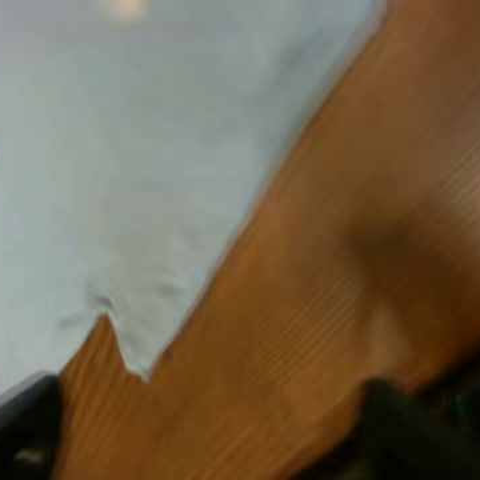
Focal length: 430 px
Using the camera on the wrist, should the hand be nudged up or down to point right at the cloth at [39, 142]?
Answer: Up
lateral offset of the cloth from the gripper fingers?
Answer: 9.4 cm to the left
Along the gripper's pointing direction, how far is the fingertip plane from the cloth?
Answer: 16.0 cm
